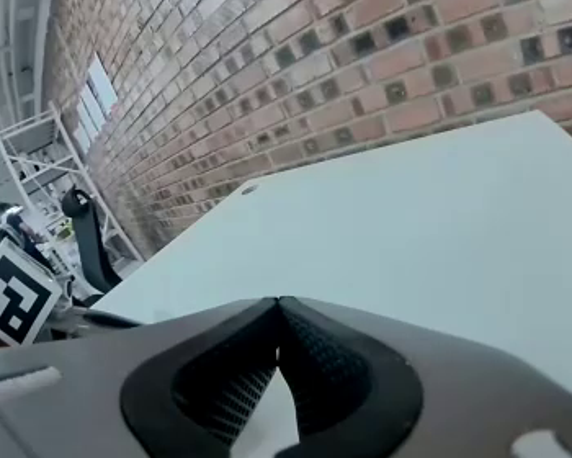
the table seen at x=489, y=223 distance from lens:
21.4 centimetres.
the point at x=164, y=221 depth (from camera):
145.2 centimetres.
the point at x=165, y=103 to the table seen at x=489, y=223 dist:
102.6 centimetres.
depth at the point at x=165, y=103:
81.6 centimetres.
the point at x=125, y=259 z distance from camera:
253.6 centimetres.
farther item, the point at x=301, y=174 vs the point at x=386, y=324:
The point at x=301, y=174.
the point at x=164, y=221 distance from the point at x=386, y=324:
158.1 centimetres.
camera-to-point at x=438, y=5 distance:
29.5 centimetres.
